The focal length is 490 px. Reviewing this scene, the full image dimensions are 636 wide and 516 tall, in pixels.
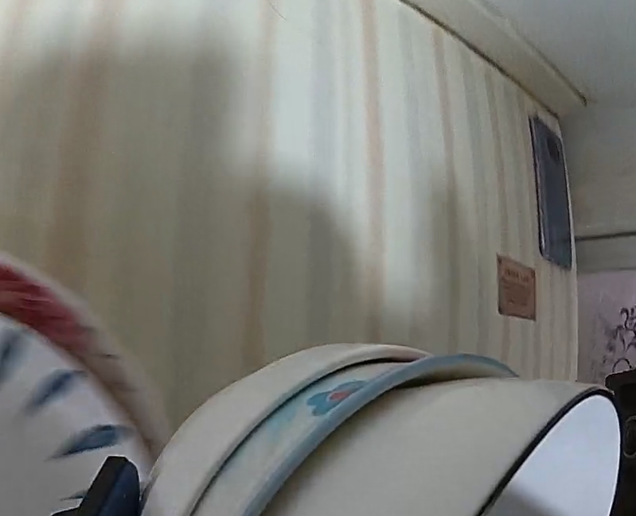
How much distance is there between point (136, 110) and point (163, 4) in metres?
0.079

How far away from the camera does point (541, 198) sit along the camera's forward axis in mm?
531

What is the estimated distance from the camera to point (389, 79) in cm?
38.3

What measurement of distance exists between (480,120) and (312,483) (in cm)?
46.1

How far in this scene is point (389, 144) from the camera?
37.1 cm

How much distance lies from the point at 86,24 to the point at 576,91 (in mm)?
568

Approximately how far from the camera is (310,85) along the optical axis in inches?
12.87

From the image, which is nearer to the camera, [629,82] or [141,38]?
[141,38]

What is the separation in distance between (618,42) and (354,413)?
55.5cm

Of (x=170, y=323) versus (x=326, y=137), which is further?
(x=326, y=137)

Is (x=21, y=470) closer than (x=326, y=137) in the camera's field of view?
Yes

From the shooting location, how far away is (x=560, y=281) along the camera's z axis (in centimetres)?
55.7

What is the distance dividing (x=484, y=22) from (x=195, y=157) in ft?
1.171

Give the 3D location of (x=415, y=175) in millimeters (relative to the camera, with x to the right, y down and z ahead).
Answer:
(79, -68, 387)

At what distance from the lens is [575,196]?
60.0 centimetres

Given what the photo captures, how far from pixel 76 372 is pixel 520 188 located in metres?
0.480

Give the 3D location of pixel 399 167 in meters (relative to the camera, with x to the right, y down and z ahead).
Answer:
(0.064, -0.071, 0.374)

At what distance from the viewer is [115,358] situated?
18.5cm

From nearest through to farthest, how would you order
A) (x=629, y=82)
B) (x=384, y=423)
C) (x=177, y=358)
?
(x=384, y=423) < (x=177, y=358) < (x=629, y=82)

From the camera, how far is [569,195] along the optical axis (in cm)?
59.7

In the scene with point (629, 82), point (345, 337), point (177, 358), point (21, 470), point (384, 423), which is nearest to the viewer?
point (384, 423)

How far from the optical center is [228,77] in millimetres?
285

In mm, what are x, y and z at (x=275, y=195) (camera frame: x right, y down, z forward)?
(-26, -39, 297)
